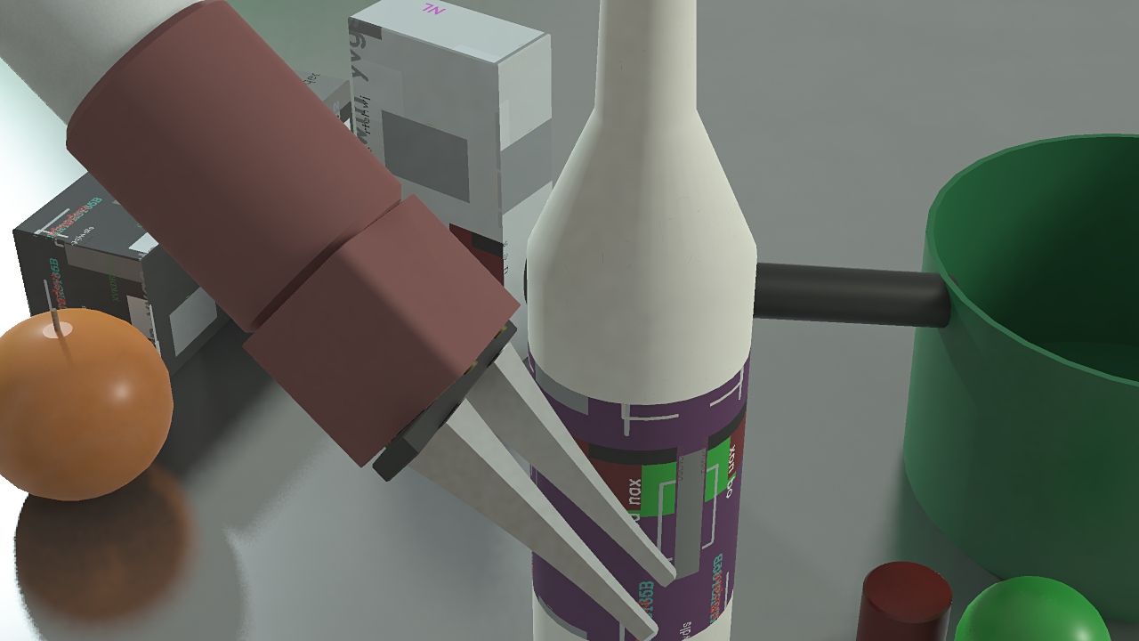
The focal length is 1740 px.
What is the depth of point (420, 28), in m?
0.767
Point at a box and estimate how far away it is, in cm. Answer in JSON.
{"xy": [460, 124], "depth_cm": 76.6}
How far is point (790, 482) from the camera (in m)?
0.763
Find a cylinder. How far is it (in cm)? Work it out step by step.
Position in the image: (904, 604)
Edge pixels: (861, 600), (951, 600)
Span in the image = 951 − 861 = 90 px
Physical span ≈ 3.4 cm
Distance from the camera = focal length × physical span / span in the image = 1740 × 3.4 / 90 = 65.7 cm
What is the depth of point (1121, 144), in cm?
78.6
